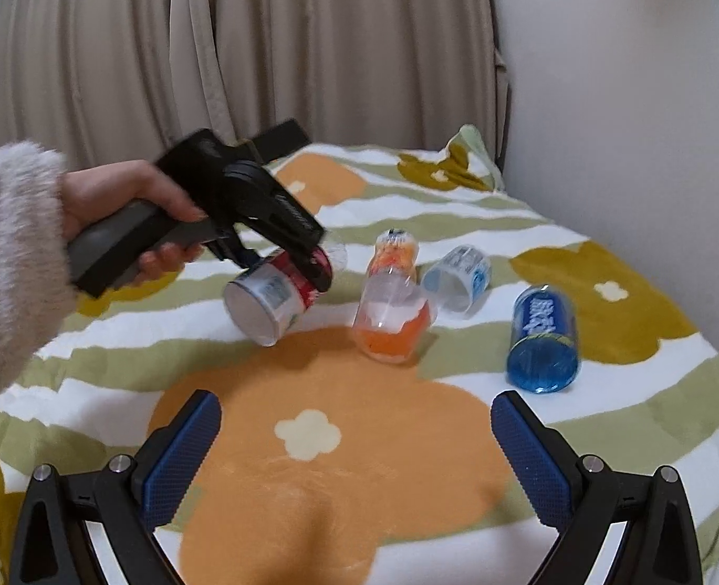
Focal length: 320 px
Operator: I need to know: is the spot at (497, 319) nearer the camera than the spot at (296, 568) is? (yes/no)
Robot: No
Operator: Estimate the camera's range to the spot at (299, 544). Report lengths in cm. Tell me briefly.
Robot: Roughly 14.8cm from the viewpoint.
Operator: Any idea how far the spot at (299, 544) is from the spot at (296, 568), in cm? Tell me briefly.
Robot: About 1.7cm, straight-line.
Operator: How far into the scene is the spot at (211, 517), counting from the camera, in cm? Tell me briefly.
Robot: Close to 15.9cm.
